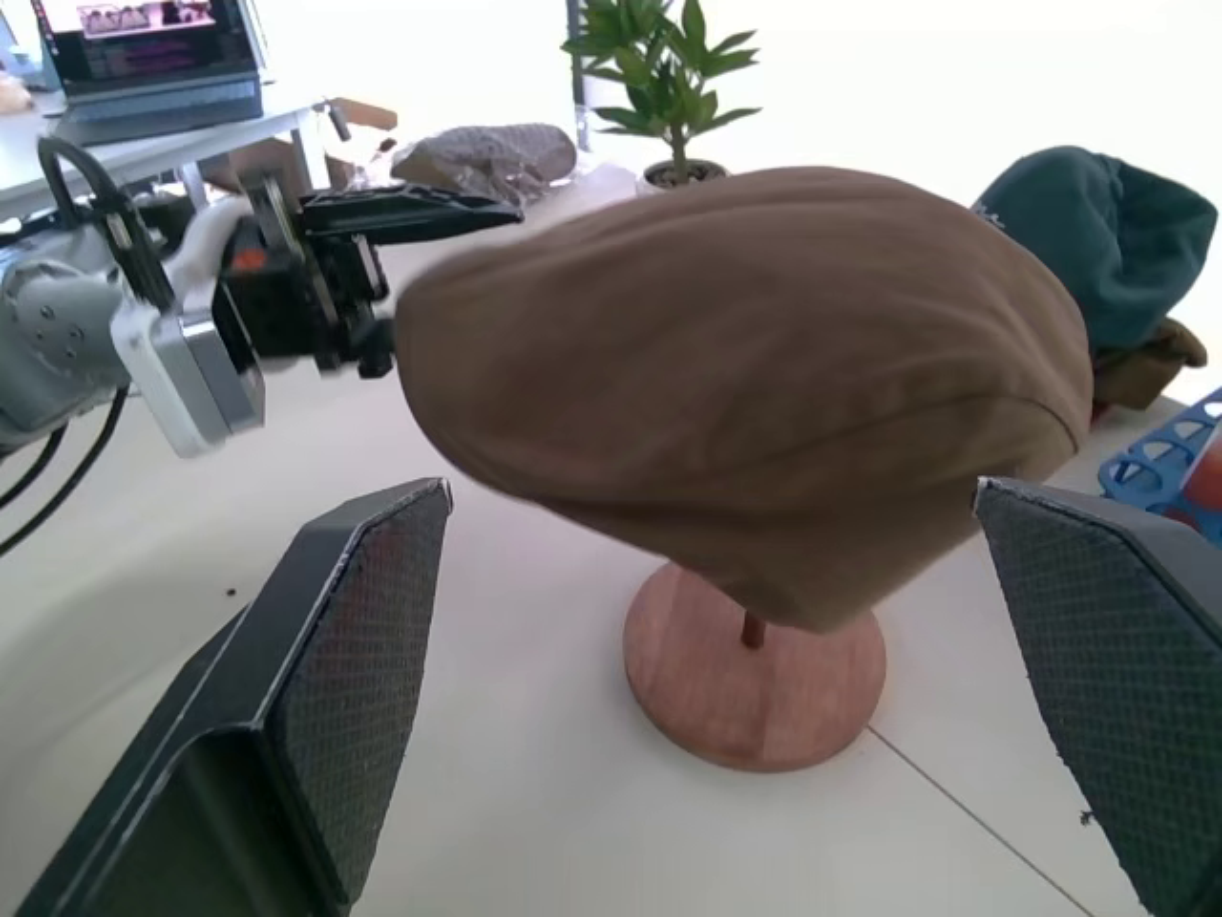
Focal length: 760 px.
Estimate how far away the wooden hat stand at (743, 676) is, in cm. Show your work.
Actual size ≈ 13.4 cm
Edge pixels: (622, 648), (875, 707)
Apparent size = √((875 - 622)² + (707 - 648)²) = 260 px
Distance = focal length × actual size / apparent size = 760 × 13.4 / 260 = 39.2 cm
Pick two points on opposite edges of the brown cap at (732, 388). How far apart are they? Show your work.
Actual size ≈ 14.7 cm
Edge pixels: (655, 553), (836, 168)
Apparent size = √((836 - 655)² + (553 - 168)²) = 425 px
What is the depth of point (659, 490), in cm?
22.5
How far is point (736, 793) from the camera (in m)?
0.359
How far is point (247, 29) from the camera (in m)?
1.309
